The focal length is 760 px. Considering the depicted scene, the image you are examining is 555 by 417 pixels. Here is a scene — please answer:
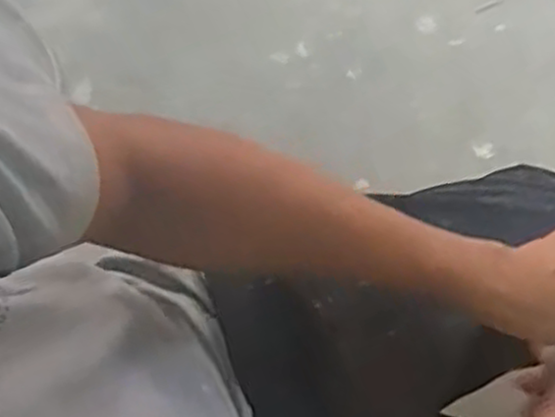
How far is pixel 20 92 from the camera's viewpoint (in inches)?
14.43

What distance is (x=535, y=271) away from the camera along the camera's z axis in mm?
502

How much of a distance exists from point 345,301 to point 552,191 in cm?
26.2

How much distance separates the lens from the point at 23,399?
315 millimetres

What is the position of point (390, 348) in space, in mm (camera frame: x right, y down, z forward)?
(84, 103, 558)

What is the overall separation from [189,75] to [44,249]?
0.772 meters

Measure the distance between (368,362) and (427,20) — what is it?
0.696 m

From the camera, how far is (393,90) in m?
1.037

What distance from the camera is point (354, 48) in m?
1.110

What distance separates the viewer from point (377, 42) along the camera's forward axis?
110.6cm

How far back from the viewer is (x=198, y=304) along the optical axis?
1.855ft

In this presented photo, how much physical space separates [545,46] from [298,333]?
0.695 metres

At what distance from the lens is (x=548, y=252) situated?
0.519m

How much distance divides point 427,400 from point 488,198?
0.681 feet

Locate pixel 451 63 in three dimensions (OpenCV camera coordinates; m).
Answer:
(0.251, -0.209, 1.063)

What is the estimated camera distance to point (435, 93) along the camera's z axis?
1.038m

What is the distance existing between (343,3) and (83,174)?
85.5cm

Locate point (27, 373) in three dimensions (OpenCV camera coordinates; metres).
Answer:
(-0.098, 0.065, 0.321)
